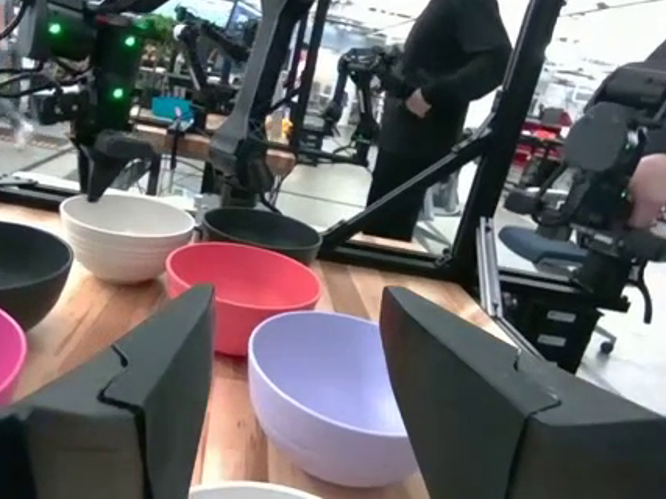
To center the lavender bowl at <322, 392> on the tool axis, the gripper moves 3.7 centimetres to the right and 20.5 centimetres down.
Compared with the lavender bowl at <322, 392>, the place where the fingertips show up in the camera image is higher.
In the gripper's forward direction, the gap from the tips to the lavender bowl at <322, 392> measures 23.1 centimetres.
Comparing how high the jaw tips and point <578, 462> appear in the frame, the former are higher.
